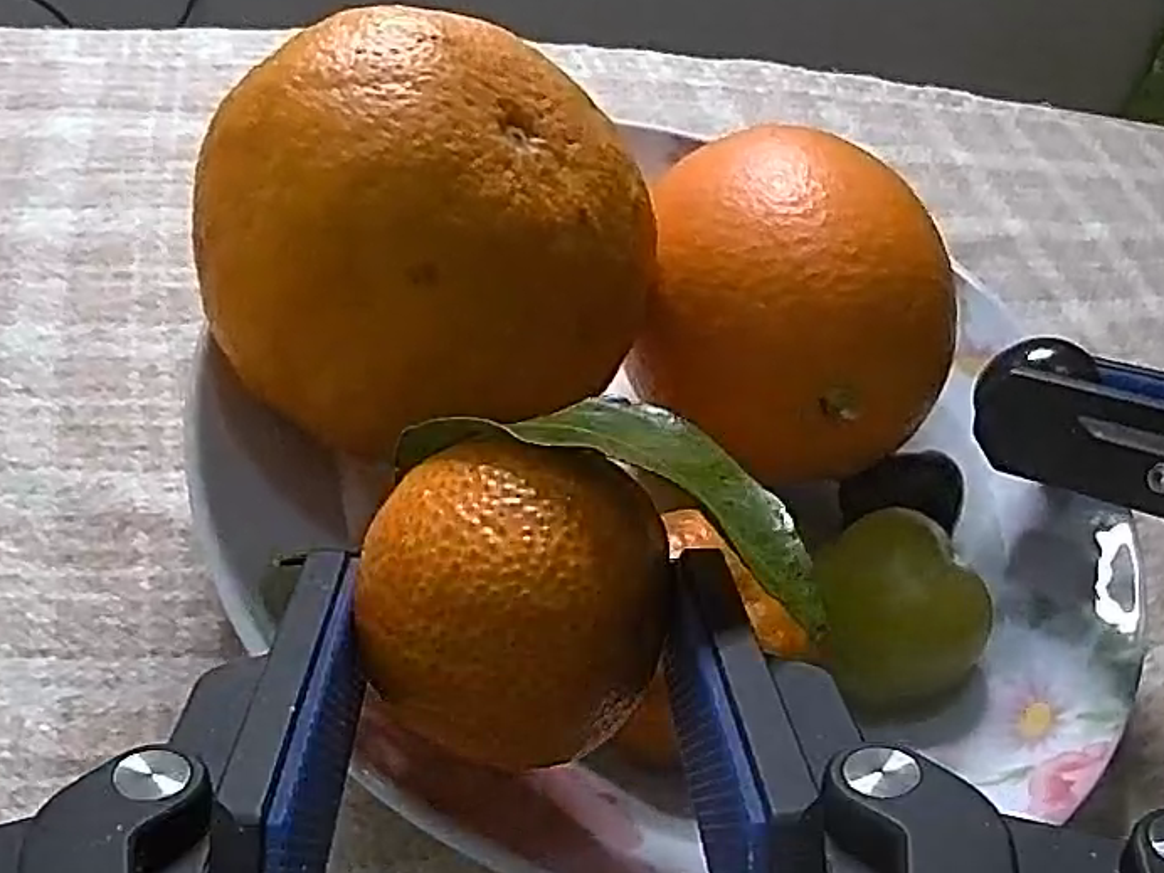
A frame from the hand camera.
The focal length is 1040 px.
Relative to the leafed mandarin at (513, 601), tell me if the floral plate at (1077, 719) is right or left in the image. right
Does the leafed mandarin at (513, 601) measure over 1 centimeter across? Yes.
